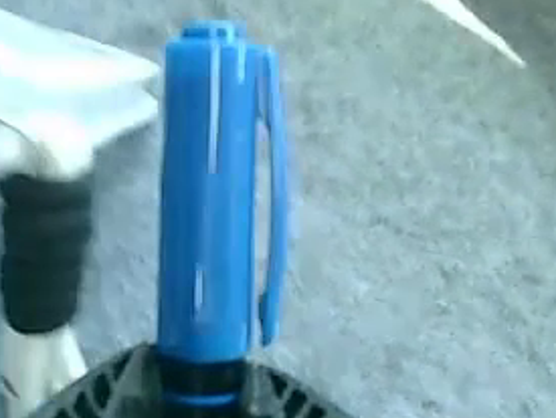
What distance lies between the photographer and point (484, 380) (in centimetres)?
29.7

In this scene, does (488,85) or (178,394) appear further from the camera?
(488,85)

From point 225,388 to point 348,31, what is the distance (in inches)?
10.64

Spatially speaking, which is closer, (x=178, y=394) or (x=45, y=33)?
(x=178, y=394)

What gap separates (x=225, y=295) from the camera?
0.122 metres

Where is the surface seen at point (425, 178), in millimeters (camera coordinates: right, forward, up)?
(54, 338, 11)

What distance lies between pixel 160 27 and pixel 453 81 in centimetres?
11.9

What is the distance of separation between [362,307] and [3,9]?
18.4cm

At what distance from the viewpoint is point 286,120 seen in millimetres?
345

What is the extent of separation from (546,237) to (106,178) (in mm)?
159

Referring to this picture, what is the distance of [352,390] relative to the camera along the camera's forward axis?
28.9 cm

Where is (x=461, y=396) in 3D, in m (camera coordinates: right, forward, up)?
(0.059, 0.293, -0.060)

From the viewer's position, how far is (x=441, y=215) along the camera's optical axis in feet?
1.082

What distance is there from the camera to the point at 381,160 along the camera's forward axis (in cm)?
34.0

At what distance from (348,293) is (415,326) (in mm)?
24

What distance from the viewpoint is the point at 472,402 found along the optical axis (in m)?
0.292

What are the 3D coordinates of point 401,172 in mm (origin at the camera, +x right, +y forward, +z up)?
(46, 338, 13)

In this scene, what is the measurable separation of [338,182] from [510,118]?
0.256ft

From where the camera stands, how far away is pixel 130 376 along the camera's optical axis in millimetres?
120

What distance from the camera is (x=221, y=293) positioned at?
0.399 feet
